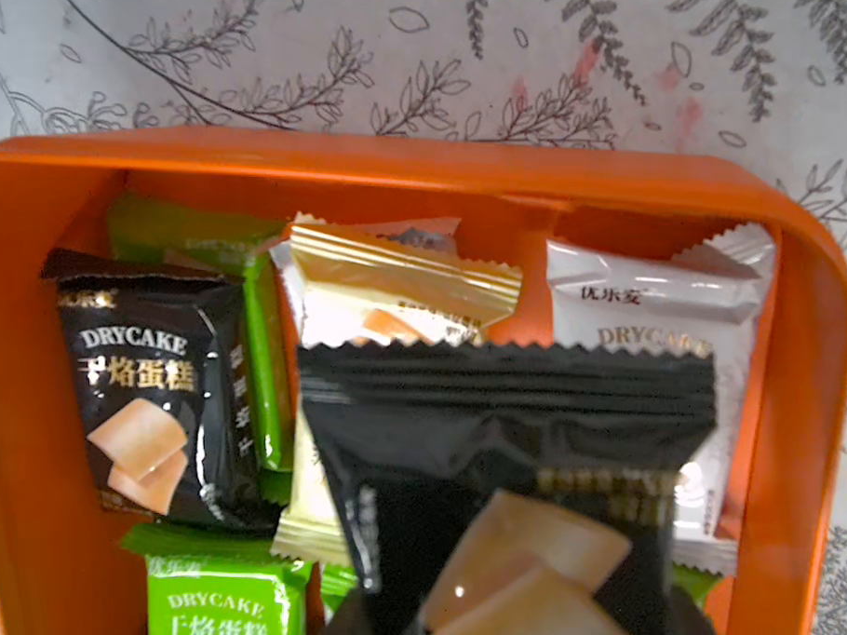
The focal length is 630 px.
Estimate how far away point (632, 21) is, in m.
0.152
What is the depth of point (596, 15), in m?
0.153
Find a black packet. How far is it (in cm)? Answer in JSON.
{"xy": [154, 322], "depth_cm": 15.5}
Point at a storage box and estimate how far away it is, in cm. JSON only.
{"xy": [24, 198], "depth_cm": 14.5}
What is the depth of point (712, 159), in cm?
15.4
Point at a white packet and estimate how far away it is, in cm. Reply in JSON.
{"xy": [688, 303], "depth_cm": 14.6}
